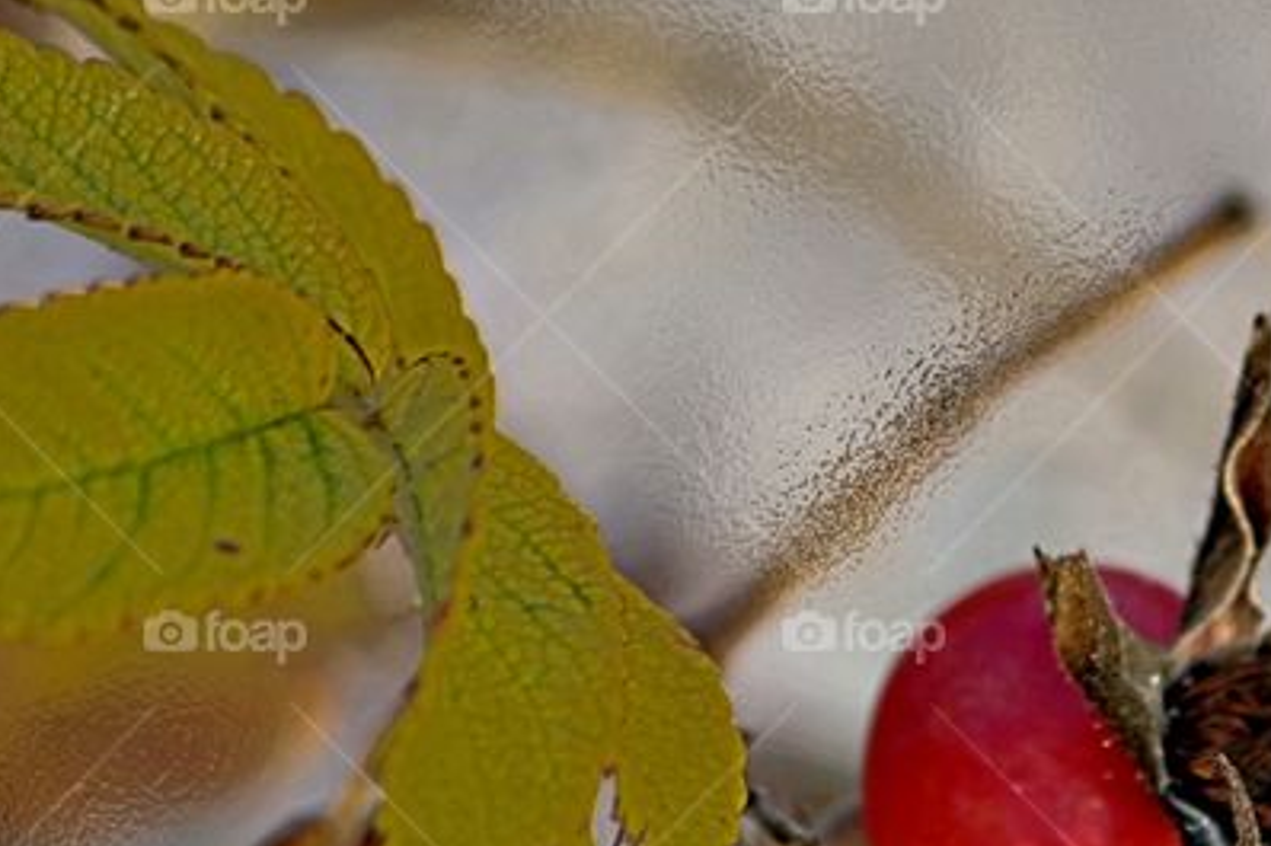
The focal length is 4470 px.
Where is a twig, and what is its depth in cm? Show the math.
Pixel: (940, 432)
Edge pixels: (697, 636), (1240, 196)
Size in the image = √((1240 − 697)² + (636 − 196)²) = 699 px
True size ≈ 3.1 cm
Depth = focal length × true size / size in the image = 4470 × 3.1 / 699 = 19.8 cm
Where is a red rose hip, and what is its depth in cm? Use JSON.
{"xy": [1029, 815], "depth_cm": 17.5}
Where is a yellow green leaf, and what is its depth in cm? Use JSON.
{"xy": [4, 148], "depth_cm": 14.9}
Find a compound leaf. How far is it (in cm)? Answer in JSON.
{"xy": [234, 426], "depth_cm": 14.3}
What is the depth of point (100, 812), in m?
0.196
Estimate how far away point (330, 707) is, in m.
0.196
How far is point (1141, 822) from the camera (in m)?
0.175
